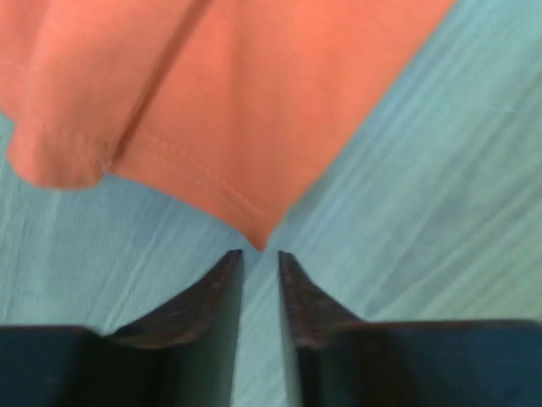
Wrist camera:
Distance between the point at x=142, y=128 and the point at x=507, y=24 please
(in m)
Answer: 0.130 metres.
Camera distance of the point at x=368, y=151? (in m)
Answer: 0.148 metres.
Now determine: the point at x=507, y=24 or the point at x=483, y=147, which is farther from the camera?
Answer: The point at x=483, y=147.
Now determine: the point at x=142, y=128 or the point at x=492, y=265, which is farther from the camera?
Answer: The point at x=492, y=265.
